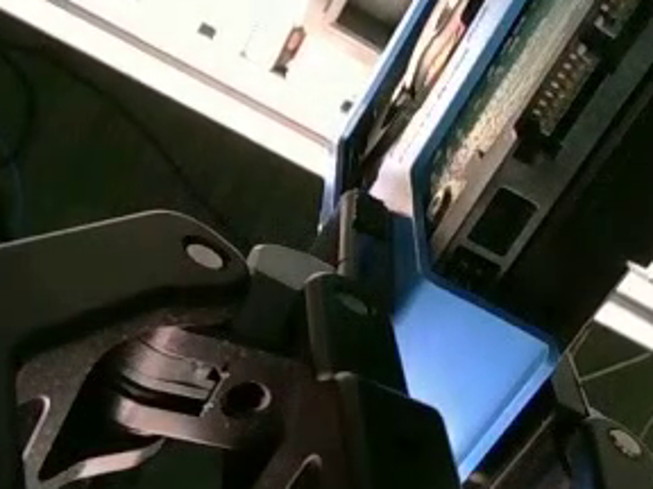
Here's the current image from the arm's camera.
[request] So how far away from us is the surface at (232,123) in this picture, in centimetres?
[reply] 47.7 cm
[request] Tell me which of the surface at (379,3) and the surface at (209,127) sits nearer to the lens.
[reply] The surface at (379,3)
[request] Are the camera and the surface at (538,216) separated by more than 8 cm? Answer yes or no.
[reply] Yes
[request] distance camera the surface at (44,376)
I need it in centimetres.
[reply] 9.0 cm
[request] How much is the distance from the surface at (232,123) to the surface at (44,376), in centimetres?
[reply] 39.4 cm
